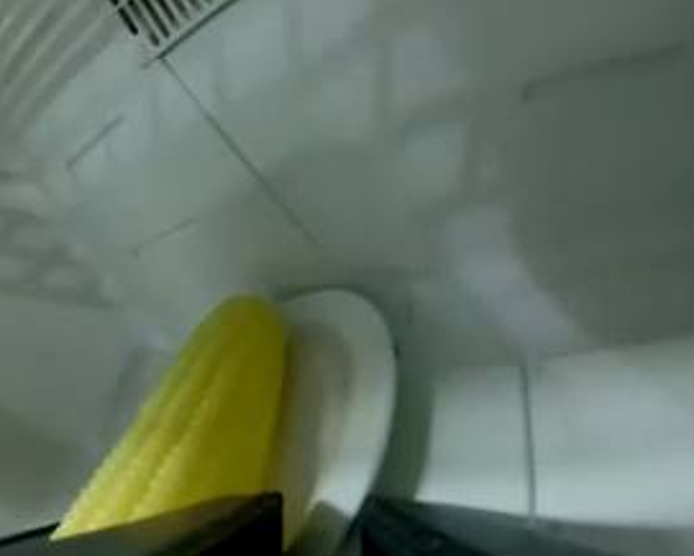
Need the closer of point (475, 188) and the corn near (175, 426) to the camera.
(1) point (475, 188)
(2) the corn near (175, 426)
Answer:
2
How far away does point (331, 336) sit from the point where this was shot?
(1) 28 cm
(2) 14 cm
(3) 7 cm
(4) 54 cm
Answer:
2
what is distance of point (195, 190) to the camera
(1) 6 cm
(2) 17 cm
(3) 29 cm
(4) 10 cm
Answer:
2
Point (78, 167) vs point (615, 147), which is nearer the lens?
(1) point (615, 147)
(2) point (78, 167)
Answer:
1
